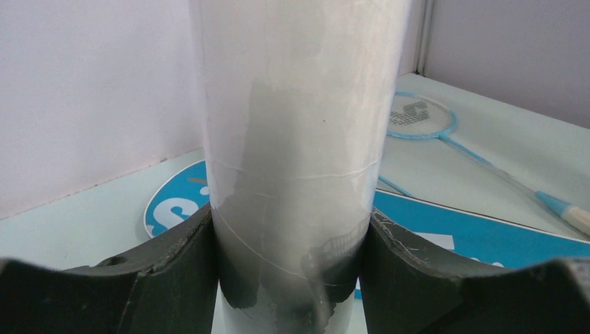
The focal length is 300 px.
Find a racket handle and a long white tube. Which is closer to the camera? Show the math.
Racket handle: pixel (572, 213), depth ≈ 41.2 cm
Long white tube: pixel (302, 55), depth ≈ 6.8 cm
Comparison: 6.8 < 41.2
Answer: long white tube
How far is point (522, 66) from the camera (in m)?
0.72
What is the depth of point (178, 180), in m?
0.55
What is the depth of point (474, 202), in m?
0.47
